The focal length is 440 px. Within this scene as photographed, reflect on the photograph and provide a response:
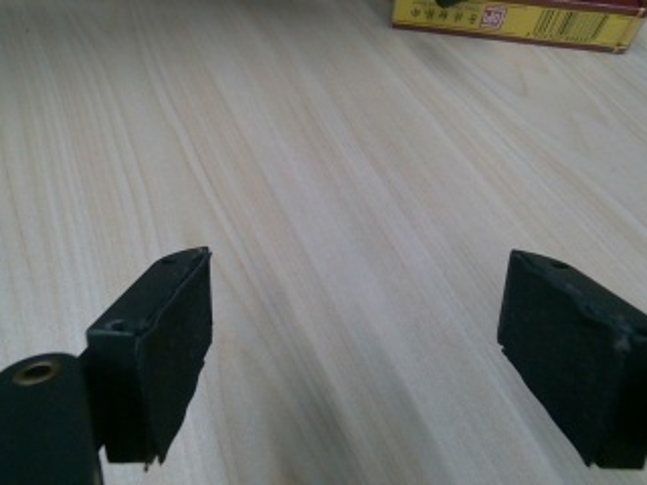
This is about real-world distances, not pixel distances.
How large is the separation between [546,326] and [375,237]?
0.087 meters

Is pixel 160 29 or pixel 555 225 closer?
pixel 555 225

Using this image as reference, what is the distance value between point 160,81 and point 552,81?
0.621 ft

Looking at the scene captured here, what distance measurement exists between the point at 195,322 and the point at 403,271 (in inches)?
3.57

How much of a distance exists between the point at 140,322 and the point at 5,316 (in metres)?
0.111

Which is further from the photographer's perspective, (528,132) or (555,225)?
(528,132)

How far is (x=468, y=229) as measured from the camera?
0.168 m

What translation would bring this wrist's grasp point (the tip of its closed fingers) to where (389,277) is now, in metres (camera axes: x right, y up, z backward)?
(0.017, -0.006, -0.044)

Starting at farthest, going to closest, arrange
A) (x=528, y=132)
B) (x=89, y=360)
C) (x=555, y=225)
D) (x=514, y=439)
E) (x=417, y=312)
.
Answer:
(x=528, y=132)
(x=555, y=225)
(x=417, y=312)
(x=514, y=439)
(x=89, y=360)

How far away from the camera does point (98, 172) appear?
0.580 ft

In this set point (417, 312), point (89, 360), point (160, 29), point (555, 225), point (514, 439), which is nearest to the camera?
point (89, 360)

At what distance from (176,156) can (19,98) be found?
0.282ft

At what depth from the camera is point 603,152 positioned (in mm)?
191

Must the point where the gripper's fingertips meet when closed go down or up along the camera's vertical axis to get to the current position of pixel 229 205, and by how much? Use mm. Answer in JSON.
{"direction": "up", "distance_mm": 21}

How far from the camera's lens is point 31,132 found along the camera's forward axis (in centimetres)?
18.7

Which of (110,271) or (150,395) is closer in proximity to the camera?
(150,395)

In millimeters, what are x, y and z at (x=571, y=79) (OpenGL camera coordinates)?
(121, 79, -216)

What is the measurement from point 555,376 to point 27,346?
0.150m

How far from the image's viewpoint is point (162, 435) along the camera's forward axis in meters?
0.071

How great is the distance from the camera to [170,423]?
74 millimetres

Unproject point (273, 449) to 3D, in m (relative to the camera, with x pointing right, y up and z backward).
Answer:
(-0.014, -0.060, -0.126)

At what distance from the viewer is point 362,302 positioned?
0.151 meters

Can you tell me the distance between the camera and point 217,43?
0.734 ft

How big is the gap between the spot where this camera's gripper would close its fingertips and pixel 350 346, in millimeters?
41

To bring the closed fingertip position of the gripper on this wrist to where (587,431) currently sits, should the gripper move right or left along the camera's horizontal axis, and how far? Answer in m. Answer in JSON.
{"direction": "right", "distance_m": 0.037}

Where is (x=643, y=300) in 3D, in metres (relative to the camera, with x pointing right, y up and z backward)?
(0.111, -0.020, -0.154)

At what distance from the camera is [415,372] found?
13.9 cm
